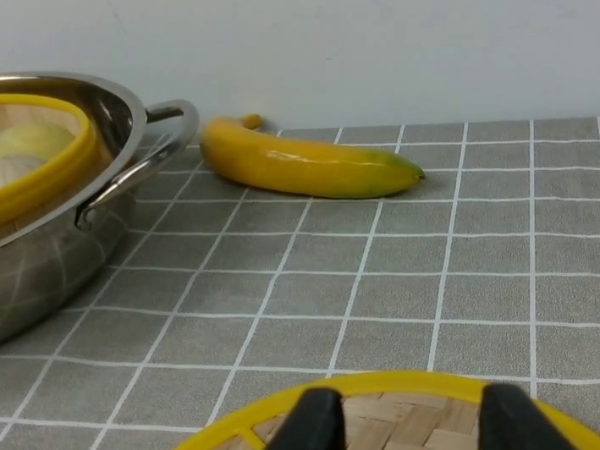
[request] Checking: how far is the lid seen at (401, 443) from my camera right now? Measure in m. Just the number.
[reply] 0.284
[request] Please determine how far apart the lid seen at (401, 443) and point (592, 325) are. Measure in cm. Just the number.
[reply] 12.3
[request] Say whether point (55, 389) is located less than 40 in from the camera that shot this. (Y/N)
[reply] Y
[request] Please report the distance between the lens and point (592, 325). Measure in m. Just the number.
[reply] 0.348
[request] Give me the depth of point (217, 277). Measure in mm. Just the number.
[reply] 442
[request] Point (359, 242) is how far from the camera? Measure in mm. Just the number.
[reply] 448
